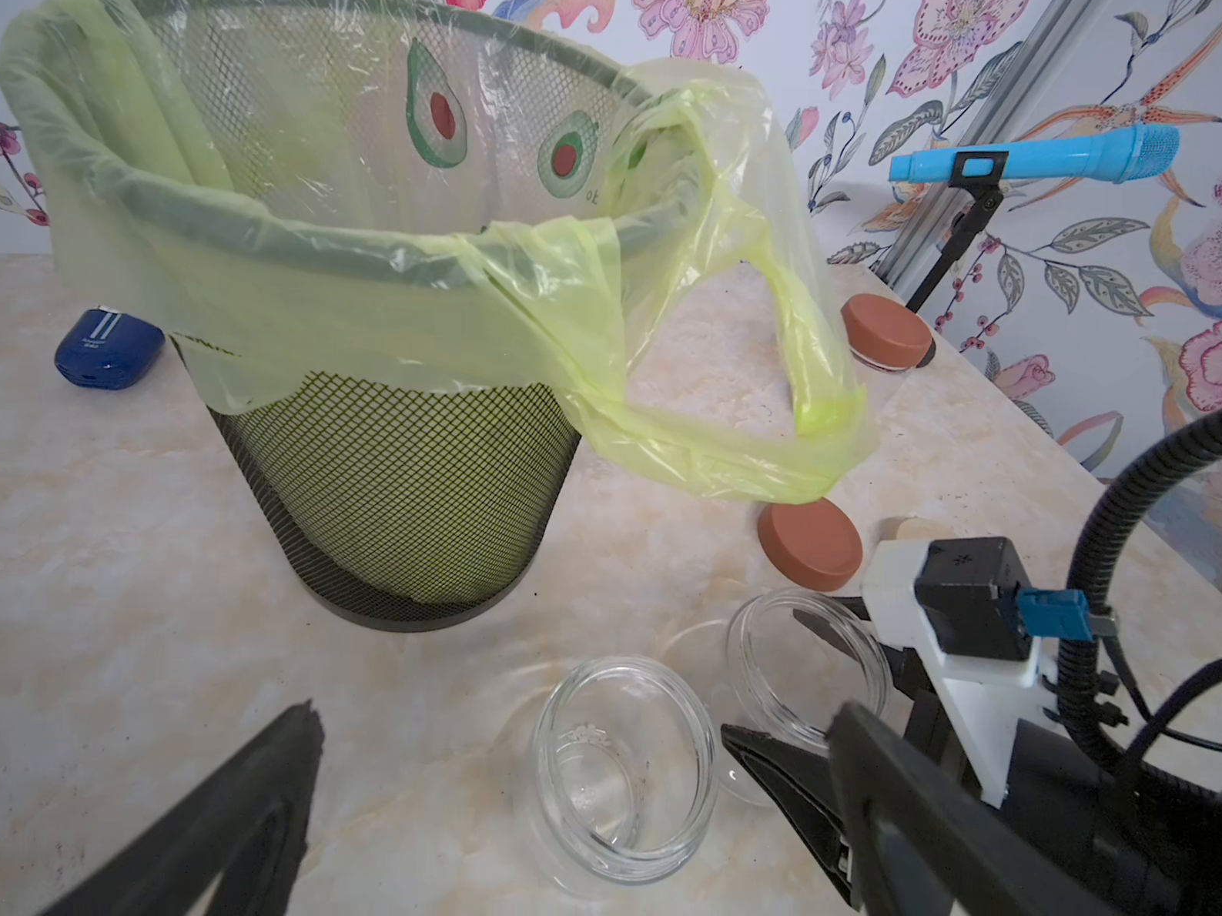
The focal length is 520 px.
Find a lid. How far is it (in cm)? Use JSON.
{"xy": [808, 536], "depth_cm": 42.8}
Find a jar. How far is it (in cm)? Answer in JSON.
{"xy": [617, 792], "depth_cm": 30.2}
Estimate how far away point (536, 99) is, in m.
0.289
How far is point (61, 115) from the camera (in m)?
0.135
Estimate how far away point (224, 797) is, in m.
0.070
